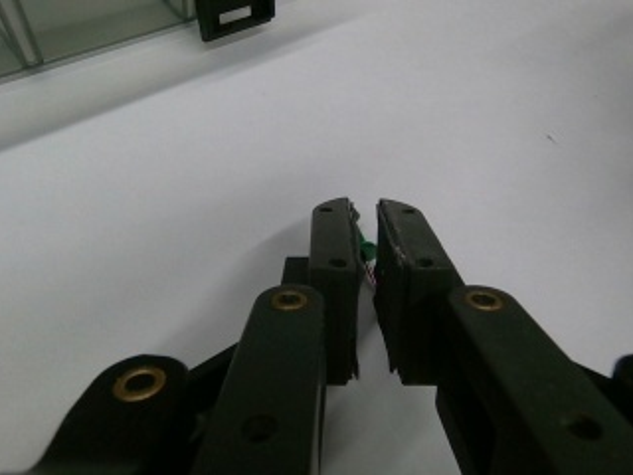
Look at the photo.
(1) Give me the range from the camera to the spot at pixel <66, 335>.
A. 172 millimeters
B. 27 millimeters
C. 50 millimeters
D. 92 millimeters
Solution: D. 92 millimeters
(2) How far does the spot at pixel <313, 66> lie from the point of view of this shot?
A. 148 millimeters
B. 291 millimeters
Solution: A. 148 millimeters
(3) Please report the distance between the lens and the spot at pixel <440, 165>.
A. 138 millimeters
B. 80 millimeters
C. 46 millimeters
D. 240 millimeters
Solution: A. 138 millimeters
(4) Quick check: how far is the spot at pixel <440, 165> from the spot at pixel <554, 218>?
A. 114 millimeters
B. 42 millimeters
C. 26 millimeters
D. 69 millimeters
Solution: B. 42 millimeters
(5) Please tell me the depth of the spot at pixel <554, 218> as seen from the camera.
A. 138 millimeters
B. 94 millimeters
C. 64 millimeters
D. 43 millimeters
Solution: A. 138 millimeters
